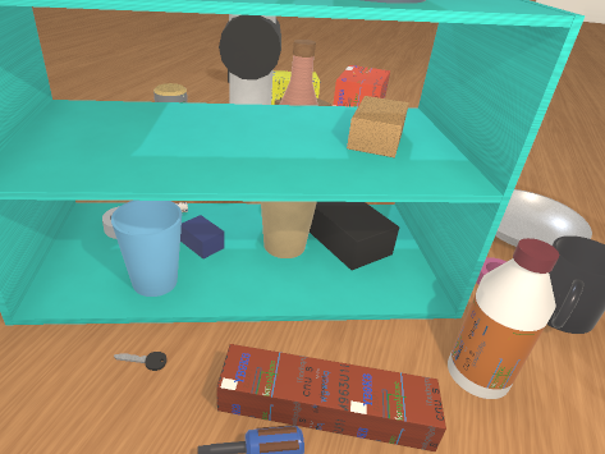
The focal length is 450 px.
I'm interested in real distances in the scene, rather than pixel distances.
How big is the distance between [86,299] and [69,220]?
0.555ft

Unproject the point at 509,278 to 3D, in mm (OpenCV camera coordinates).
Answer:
(171, 42, 387)

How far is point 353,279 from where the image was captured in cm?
55.4

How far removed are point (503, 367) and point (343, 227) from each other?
0.231 m

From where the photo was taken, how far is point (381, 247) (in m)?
0.578

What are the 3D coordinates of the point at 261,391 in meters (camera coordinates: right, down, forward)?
(-0.035, 0.140, 0.379)

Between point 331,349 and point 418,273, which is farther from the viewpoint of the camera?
point 418,273

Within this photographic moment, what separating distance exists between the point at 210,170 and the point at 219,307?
15.8cm

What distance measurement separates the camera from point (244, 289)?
520 mm

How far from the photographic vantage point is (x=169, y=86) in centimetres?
71.1

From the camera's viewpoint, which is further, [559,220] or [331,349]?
[559,220]

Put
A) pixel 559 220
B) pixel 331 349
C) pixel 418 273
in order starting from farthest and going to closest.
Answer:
pixel 559 220, pixel 418 273, pixel 331 349

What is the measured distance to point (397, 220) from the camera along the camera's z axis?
2.209 feet

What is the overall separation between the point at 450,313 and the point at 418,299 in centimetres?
3.7

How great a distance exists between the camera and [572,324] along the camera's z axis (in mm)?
520

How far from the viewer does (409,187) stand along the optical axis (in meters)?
0.433

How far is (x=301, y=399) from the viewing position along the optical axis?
378 millimetres
